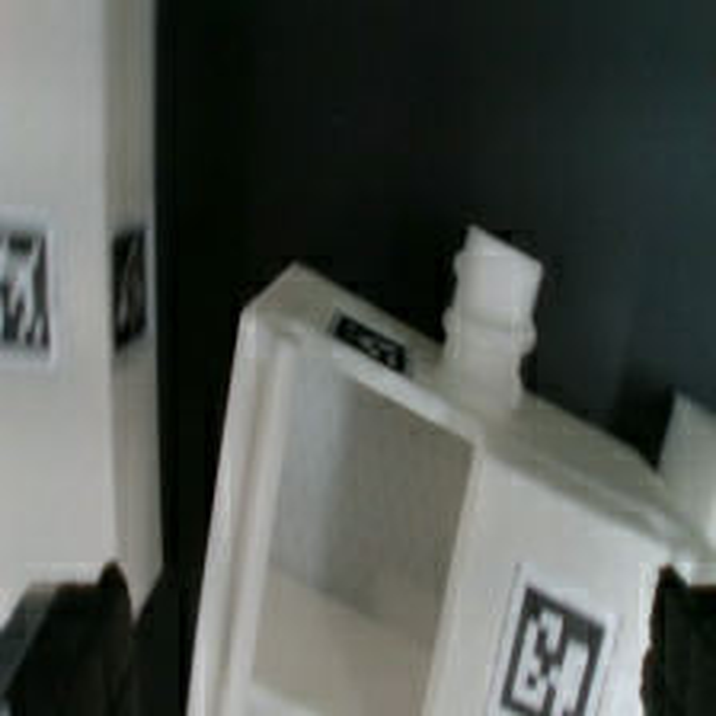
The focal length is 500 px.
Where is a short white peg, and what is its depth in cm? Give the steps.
Pixel: (490, 298)
Edge pixels: (445, 312), (530, 327)
Span in pixels = √((530 − 445)² + (327 − 312)²) = 86 px
True span ≈ 2.2 cm
Depth = focal length × true span ÷ span in pixels = 500 × 2.2 ÷ 86 = 12.8 cm
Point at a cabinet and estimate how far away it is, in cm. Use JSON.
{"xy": [305, 417], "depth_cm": 17.9}
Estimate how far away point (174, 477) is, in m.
0.188
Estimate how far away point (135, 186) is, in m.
0.164
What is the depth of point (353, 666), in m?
0.166
